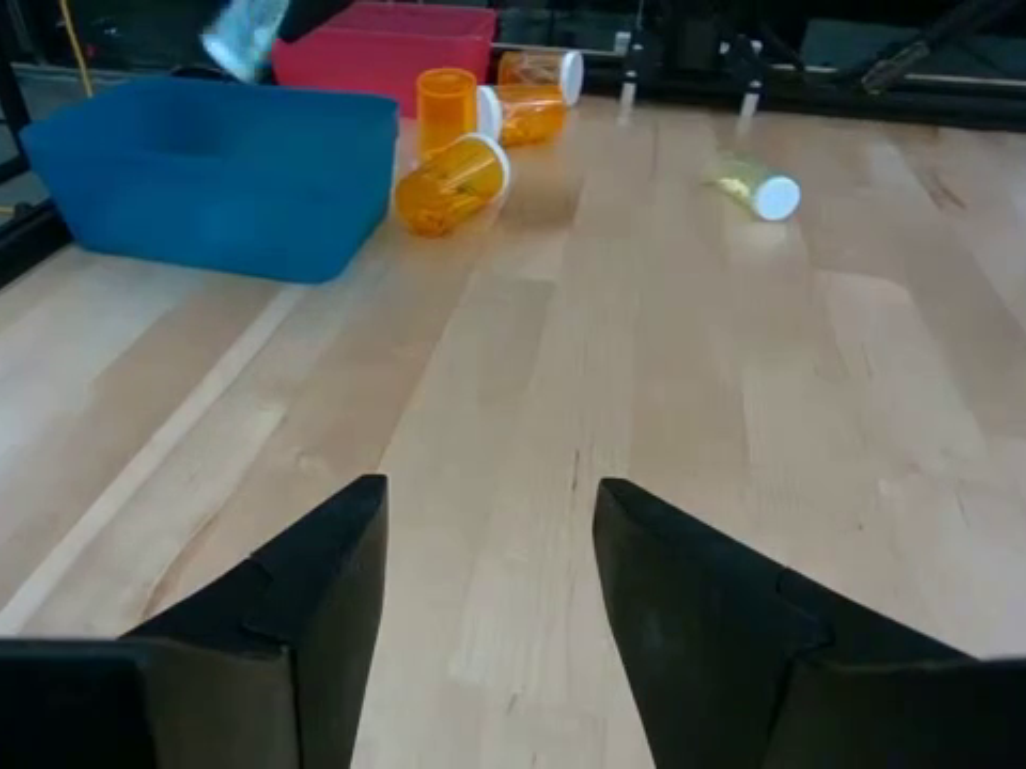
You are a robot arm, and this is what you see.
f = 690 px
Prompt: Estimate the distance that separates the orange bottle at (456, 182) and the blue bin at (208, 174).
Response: 14.7 centimeters

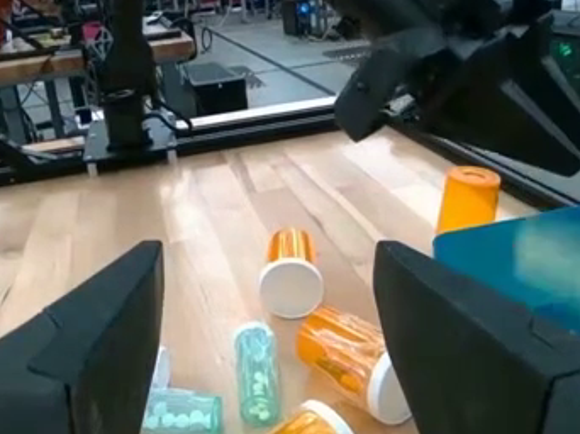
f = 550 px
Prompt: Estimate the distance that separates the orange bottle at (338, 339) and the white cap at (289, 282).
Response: 7.7 centimeters

